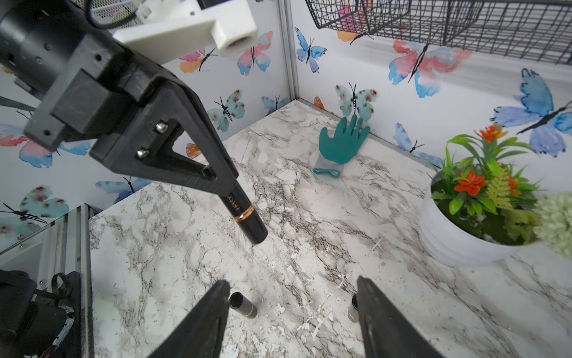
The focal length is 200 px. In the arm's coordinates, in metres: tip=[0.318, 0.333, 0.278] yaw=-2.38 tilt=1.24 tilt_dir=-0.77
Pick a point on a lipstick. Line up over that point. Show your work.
Lipstick: pixel (247, 217)
Where the gripper would land: (309, 355)
Error right in the picture ~ -0.039 m
Error up in the picture ~ 0.065 m
Picture right, in the arm's axes = (cos(yaw), sin(yaw)) = (cos(-2.38), sin(-2.38)) = (-0.724, -0.690)
Picture up, in the arm's axes = (-sin(yaw), cos(yaw)) = (0.690, -0.724)
Move = error right * picture right + error up * picture up = -0.039 * (-0.724, -0.690) + 0.065 * (0.690, -0.724) = (0.073, -0.020) m
Target = tip + move = (0.318, 0.333) + (0.073, -0.020) = (0.391, 0.313) m
Distance to move = sqrt(0.073**2 + (-0.020)**2) = 0.076 m
Lined up before the move (within 0.02 m)? 0.076 >= 0.02, so no
